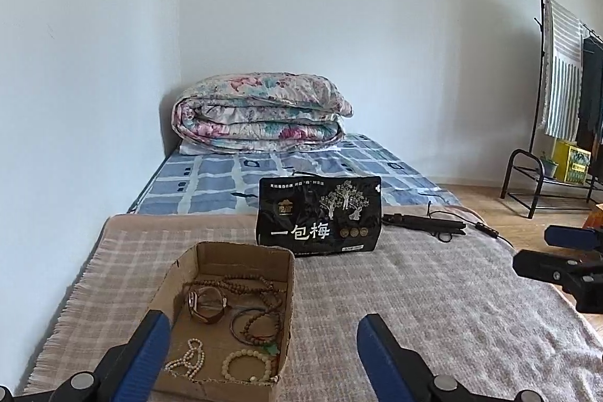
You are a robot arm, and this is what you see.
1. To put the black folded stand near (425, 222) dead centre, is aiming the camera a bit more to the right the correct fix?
yes
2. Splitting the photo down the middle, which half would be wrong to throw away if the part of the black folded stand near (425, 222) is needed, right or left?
right
